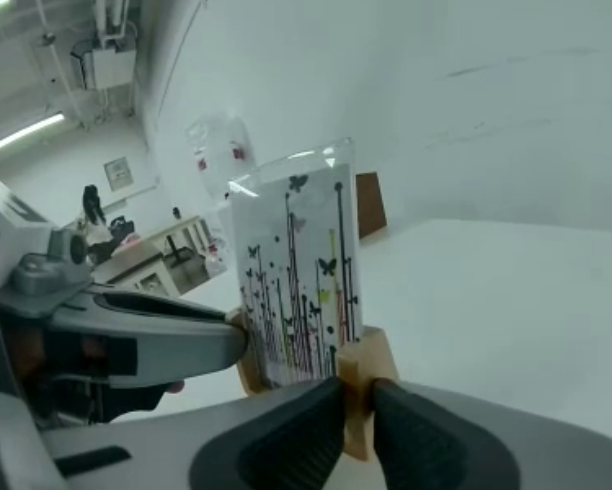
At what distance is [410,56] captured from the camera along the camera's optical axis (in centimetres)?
50.8

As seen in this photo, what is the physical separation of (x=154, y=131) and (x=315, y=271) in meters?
4.621

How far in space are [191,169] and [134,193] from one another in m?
3.203

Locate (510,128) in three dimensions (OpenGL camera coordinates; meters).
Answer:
(0.432, 0.268, -0.397)

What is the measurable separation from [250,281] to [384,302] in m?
0.197

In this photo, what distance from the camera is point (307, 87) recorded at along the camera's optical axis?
2.741ft

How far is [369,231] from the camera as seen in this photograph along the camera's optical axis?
486 millimetres

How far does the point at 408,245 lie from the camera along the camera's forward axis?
1.284 ft

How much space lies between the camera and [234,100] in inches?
50.55

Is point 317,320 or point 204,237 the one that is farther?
point 204,237

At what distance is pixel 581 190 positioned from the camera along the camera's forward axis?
312 mm

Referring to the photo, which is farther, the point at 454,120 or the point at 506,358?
the point at 454,120

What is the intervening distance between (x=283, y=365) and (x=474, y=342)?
6.83 inches

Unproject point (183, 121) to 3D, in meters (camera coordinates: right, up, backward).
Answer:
(-1.172, 1.135, -2.156)

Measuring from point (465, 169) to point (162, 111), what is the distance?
344.5 centimetres

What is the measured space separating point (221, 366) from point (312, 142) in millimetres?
937

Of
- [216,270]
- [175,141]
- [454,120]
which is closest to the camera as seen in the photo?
[454,120]

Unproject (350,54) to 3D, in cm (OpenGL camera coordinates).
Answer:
(10.9, 57.9, -64.1)

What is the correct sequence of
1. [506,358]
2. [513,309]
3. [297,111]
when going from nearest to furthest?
[506,358], [513,309], [297,111]

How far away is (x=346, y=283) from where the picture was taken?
0.344 ft

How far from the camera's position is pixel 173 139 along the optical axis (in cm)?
270.7

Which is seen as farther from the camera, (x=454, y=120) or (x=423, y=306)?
(x=454, y=120)

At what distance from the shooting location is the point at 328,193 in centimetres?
11.1
